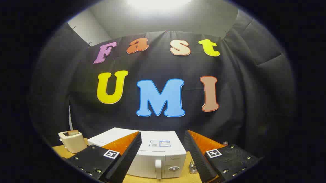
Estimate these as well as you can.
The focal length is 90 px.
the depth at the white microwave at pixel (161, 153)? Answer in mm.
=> 226 millimetres
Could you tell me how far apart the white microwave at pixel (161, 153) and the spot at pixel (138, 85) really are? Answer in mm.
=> 500 millimetres
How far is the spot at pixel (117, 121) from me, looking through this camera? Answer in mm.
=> 558 millimetres
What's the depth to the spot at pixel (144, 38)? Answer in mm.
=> 742 millimetres
